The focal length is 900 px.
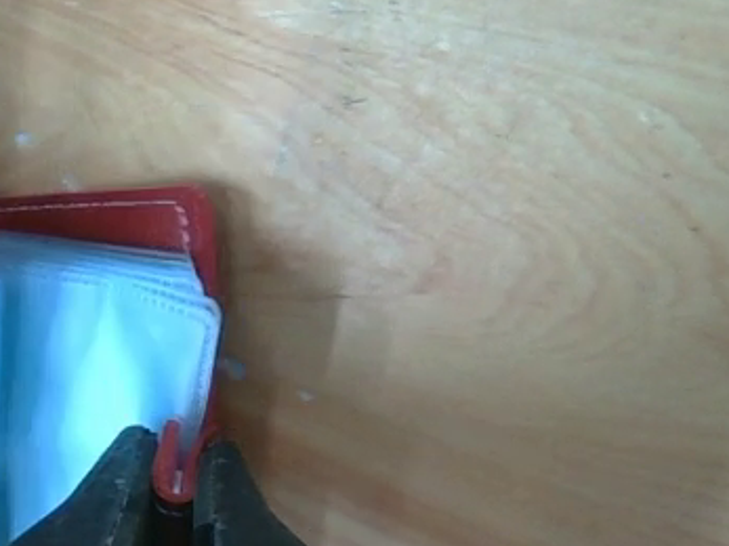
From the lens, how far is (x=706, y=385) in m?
0.130

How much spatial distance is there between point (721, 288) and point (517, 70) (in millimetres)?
40

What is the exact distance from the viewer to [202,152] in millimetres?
154

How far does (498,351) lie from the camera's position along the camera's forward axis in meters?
0.140

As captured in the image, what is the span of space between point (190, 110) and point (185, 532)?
8.2 cm

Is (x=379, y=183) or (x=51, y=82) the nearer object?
(x=379, y=183)

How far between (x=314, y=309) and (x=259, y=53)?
1.67 inches

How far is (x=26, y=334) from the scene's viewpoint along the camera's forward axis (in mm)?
150

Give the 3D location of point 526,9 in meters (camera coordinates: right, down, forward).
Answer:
(0.021, -0.036, 0.131)

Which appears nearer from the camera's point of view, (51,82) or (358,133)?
(358,133)

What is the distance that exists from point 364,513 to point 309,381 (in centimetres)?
2.5

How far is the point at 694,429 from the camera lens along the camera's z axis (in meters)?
0.131

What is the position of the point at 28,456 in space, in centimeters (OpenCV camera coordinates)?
(-6.0, 3.3, 15.3)

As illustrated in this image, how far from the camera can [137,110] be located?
15.8 cm

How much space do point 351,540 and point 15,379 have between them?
0.065 metres

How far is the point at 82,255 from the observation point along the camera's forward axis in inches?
6.07

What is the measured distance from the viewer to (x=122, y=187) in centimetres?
16.2

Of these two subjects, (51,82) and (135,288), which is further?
(51,82)

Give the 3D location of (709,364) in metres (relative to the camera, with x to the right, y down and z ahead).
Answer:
(0.045, 0.013, 0.129)

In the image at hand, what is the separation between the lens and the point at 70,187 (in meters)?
0.167

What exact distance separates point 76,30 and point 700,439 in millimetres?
122
